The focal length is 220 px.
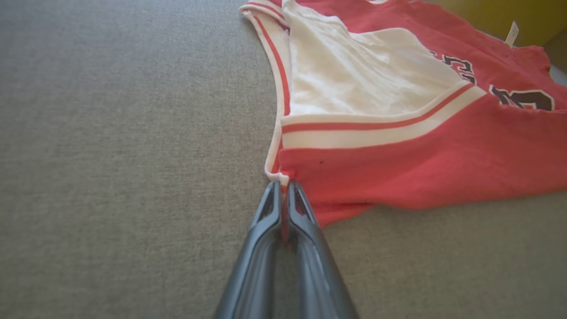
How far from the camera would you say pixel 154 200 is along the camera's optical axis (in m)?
0.089

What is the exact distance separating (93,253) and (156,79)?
87mm

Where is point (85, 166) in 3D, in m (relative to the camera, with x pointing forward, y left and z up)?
(0.087, 0.083, 0.001)

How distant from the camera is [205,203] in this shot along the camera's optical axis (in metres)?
0.094

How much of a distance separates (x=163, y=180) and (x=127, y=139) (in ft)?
0.087

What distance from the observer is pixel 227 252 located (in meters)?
0.088

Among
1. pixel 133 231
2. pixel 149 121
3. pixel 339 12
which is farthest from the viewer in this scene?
pixel 339 12

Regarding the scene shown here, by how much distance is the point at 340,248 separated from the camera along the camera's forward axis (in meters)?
0.102

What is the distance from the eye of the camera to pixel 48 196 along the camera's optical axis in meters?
0.080

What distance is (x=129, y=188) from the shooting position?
0.289 ft

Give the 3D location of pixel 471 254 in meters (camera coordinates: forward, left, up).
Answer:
(0.120, -0.108, -0.050)

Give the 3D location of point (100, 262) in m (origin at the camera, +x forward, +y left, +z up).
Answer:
(0.076, 0.067, -0.034)

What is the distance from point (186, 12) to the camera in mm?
145

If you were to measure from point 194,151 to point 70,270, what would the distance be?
0.063m

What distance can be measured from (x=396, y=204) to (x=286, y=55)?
114mm

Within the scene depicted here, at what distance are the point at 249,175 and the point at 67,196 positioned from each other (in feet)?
0.238

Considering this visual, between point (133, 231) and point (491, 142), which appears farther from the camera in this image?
point (491, 142)

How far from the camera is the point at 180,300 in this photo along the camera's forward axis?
78mm

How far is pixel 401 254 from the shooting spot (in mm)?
108

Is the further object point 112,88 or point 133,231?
point 112,88

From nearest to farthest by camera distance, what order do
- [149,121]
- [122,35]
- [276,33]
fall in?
[149,121] → [122,35] → [276,33]

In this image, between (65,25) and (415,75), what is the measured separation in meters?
0.224

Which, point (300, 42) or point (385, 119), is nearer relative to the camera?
point (385, 119)
